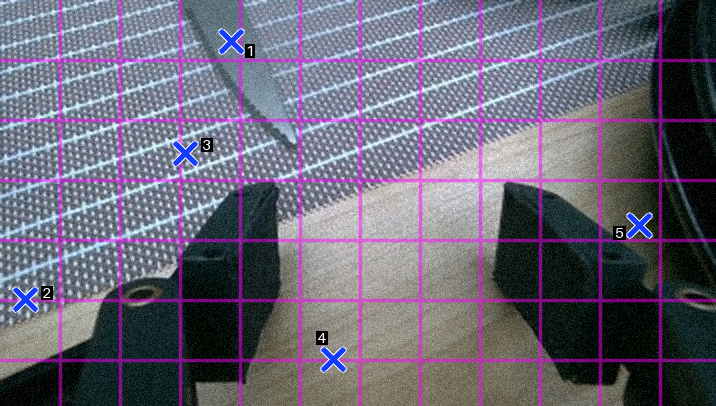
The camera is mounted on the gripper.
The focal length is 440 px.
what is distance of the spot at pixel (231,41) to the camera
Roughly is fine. 14cm
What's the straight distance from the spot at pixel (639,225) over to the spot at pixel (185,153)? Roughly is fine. 13cm
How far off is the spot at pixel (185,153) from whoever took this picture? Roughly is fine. 12cm
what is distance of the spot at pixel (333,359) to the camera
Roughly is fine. 10cm
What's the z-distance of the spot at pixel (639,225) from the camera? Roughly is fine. 12cm
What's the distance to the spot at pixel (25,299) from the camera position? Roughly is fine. 10cm
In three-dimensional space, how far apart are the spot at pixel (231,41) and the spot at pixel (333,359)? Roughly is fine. 11cm
